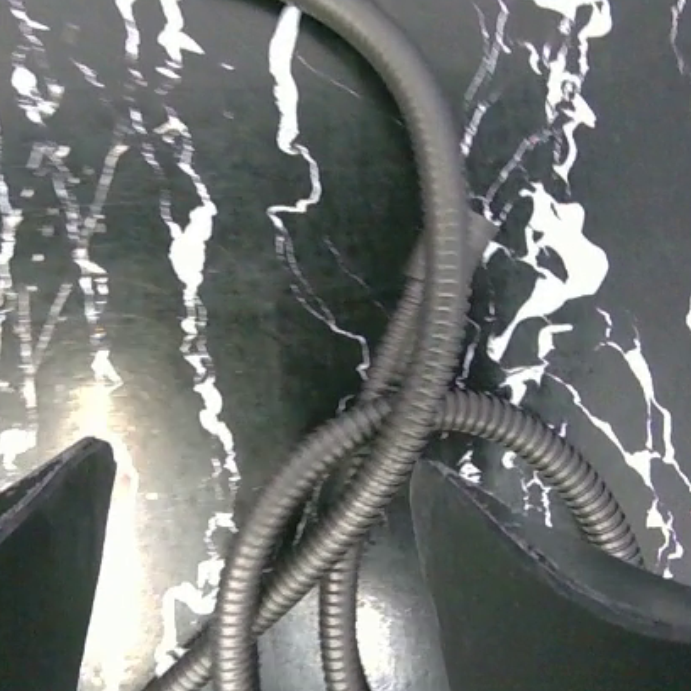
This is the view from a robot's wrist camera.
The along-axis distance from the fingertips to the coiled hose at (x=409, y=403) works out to 3.9 cm.
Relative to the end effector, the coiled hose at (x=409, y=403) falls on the right.
